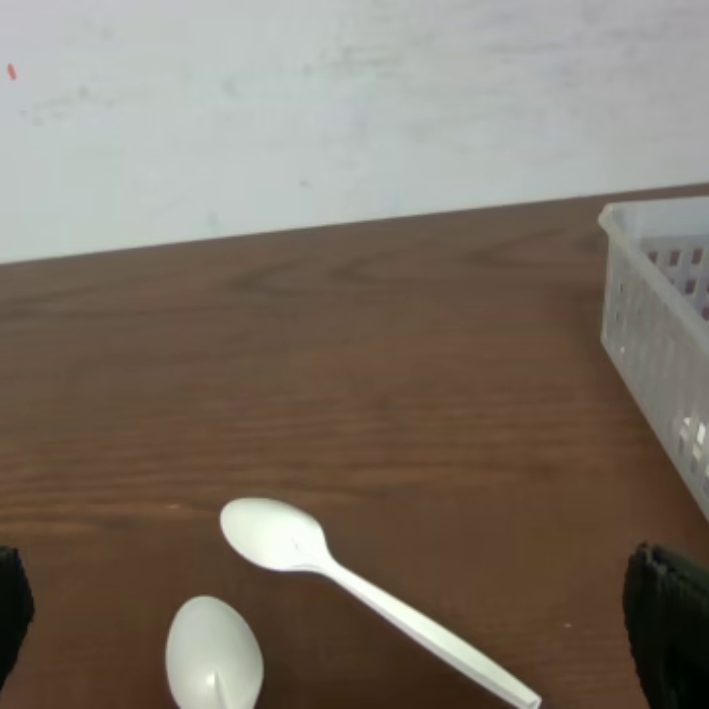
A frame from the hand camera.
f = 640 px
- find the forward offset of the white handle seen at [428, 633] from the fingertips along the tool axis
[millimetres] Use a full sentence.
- Only counting the approach direction, the white handle seen at [428, 633] is forward of the fingertip plane by 112 mm.
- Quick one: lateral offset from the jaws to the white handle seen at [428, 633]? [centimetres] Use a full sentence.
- The left/right gap between the gripper fingers and the white handle seen at [428, 633] measures 4.5 cm right.
